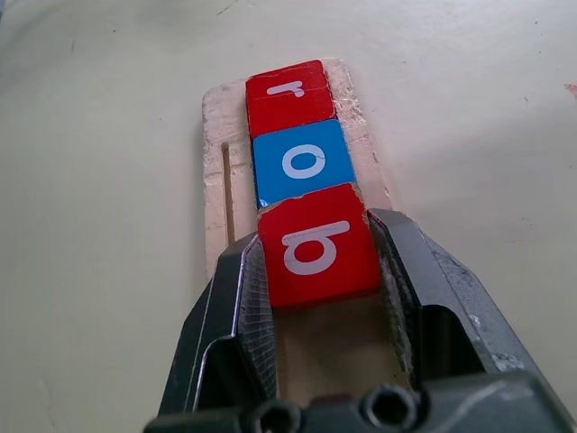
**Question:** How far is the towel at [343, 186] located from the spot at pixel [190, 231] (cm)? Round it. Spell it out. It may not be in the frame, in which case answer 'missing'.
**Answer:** missing

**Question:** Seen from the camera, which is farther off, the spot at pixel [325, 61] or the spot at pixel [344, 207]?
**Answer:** the spot at pixel [325, 61]

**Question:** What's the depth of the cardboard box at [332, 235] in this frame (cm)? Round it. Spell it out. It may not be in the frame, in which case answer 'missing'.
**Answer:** missing

